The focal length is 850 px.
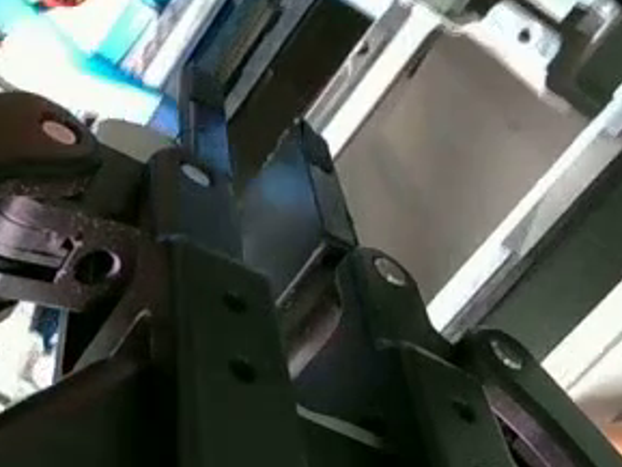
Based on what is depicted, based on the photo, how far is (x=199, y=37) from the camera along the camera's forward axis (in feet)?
0.578

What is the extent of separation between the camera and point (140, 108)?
17.3cm

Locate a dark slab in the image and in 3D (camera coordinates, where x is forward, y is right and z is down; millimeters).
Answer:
(306,65), at (177, -1, -35)

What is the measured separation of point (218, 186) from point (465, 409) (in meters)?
0.045

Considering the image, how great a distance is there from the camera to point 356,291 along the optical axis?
12.1 centimetres

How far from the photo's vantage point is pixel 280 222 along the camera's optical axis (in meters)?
0.148

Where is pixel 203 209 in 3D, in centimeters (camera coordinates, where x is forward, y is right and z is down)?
(11.2, -1.4, -0.3)

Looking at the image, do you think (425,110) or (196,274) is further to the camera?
(425,110)

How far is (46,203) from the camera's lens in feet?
0.338

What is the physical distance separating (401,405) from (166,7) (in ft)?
0.484

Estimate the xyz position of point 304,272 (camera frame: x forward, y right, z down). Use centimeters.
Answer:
(13.4, -0.1, 0.6)

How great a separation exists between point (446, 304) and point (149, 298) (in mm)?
109

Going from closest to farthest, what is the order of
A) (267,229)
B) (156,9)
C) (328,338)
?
(328,338), (267,229), (156,9)

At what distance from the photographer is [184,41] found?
176mm

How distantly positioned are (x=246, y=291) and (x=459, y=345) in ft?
0.148

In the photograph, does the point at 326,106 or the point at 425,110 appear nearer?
the point at 326,106

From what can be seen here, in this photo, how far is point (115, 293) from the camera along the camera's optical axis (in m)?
0.115

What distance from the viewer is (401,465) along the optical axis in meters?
0.094
